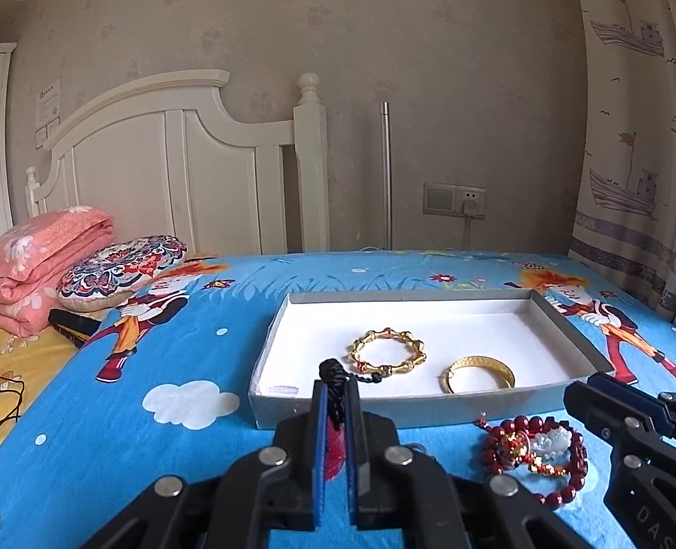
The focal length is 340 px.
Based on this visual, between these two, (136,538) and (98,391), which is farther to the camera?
(98,391)

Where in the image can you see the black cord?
(332, 378)

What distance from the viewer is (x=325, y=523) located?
150 mm

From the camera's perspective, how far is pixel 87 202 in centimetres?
109.1

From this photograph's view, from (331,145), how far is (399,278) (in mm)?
571

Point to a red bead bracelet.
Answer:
(534,449)

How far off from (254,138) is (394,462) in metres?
0.963

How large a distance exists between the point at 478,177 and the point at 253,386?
854mm

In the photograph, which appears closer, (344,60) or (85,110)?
(344,60)

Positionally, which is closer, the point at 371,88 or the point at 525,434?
the point at 525,434

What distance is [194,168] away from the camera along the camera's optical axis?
3.146ft

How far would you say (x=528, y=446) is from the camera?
16.9 centimetres

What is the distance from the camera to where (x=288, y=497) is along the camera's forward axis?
2.31 inches

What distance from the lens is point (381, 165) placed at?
0.821 metres

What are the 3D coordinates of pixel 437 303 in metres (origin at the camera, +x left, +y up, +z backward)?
(-0.112, -0.031, -0.367)

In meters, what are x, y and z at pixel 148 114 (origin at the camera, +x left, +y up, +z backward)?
(0.633, 0.559, -0.921)

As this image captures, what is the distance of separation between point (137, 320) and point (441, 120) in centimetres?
85.1

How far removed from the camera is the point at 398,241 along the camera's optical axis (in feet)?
3.151

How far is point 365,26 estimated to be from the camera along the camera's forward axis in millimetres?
772
